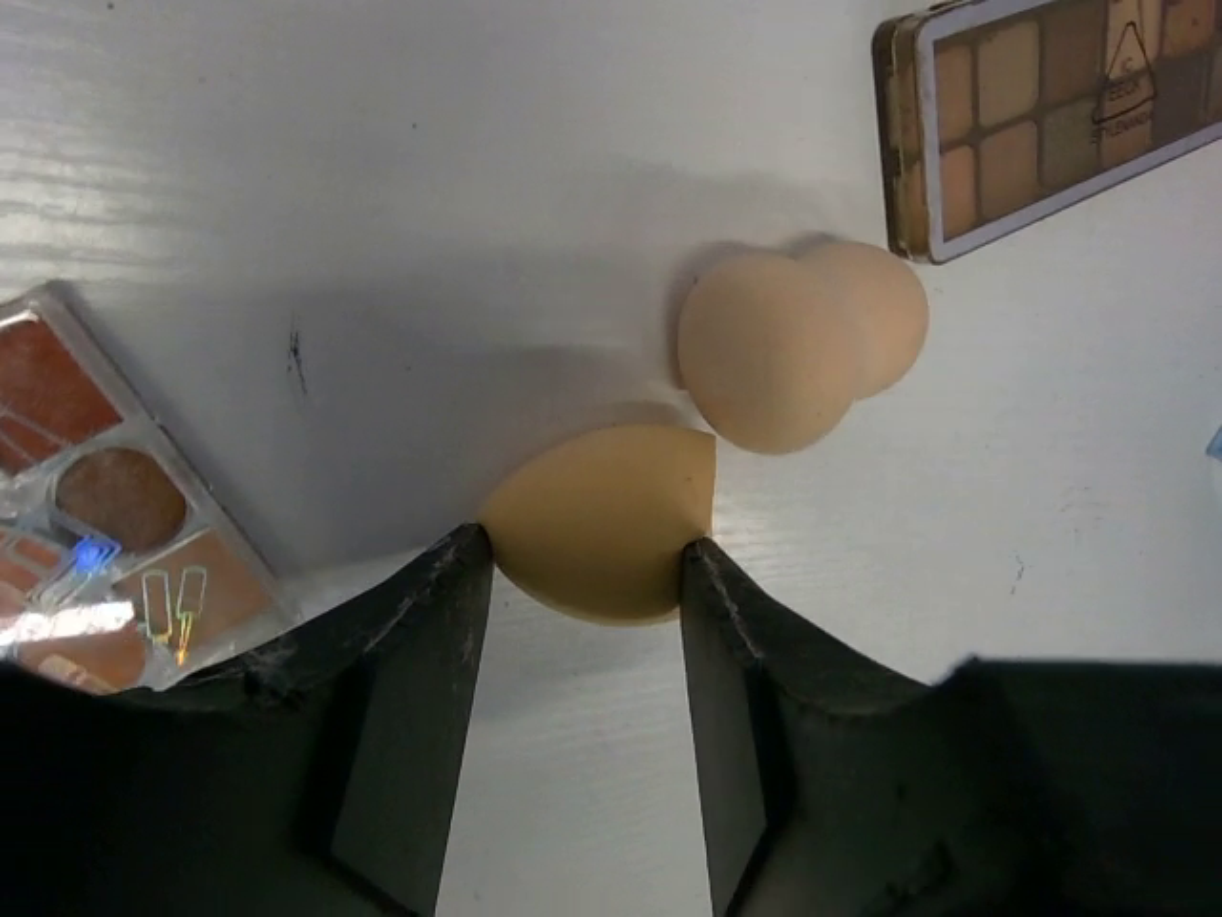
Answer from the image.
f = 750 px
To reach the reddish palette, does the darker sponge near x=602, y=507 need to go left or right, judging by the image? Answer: left
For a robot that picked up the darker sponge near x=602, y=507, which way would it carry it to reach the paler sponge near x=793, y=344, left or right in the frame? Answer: right
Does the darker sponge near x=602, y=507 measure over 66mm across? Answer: no
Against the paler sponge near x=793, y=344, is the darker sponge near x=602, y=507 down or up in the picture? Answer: down
